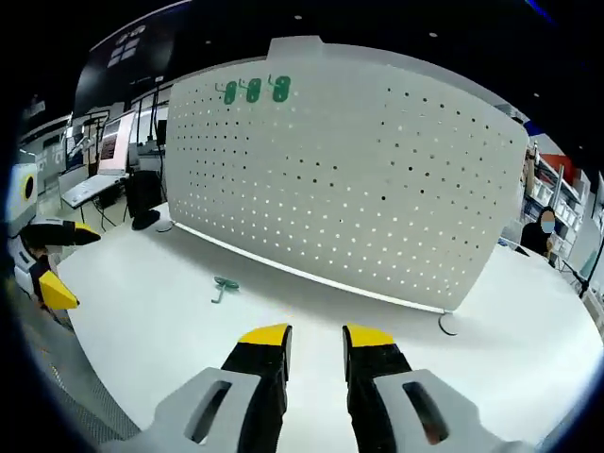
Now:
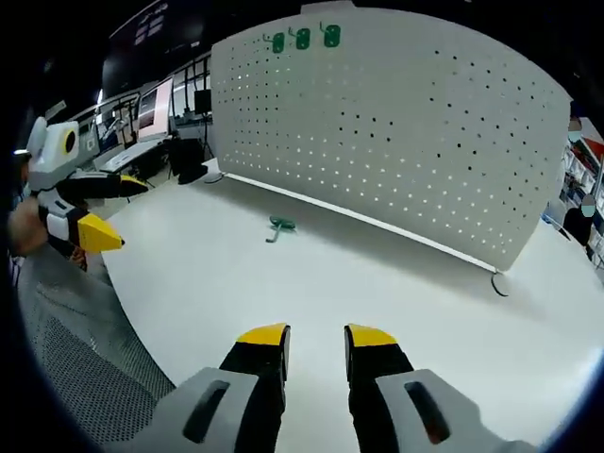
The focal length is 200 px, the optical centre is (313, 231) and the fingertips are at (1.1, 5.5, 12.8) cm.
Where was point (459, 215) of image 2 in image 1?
[406, 255]
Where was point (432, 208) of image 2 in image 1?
[377, 250]
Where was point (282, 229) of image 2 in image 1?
[227, 289]
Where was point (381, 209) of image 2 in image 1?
[324, 256]
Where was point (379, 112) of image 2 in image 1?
[326, 157]
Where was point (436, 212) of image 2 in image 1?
[381, 255]
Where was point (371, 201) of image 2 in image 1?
[314, 247]
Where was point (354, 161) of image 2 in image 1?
[297, 208]
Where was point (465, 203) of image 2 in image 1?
[412, 243]
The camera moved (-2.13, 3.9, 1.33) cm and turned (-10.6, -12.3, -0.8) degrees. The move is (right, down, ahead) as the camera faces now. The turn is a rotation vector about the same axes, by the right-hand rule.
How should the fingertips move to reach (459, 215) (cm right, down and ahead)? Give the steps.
Match in image 1: (406, 255)
Lens distortion: too large to triangulate
Depth by eye ≈ 25.6 cm
Right of the camera ≈ 23.1 cm
Down from the camera ≈ -2.6 cm
From the fingertips = (right, down, depth) - fingertips = (23.1, -2.6, 25.6) - (1.1, 5.5, 12.8) = (22.0, -8.1, 12.8) cm
Between the fingers? no
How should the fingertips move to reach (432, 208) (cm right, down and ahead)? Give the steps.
Match in image 1: (377, 250)
Lens distortion: too large to triangulate
Depth by eye ≈ 27.7 cm
Right of the camera ≈ 18.9 cm
Down from the camera ≈ -3.8 cm
From the fingertips = (right, down, depth) - fingertips = (18.9, -3.8, 27.7) - (1.1, 5.5, 12.8) = (17.8, -9.3, 14.9) cm
Between the fingers? no
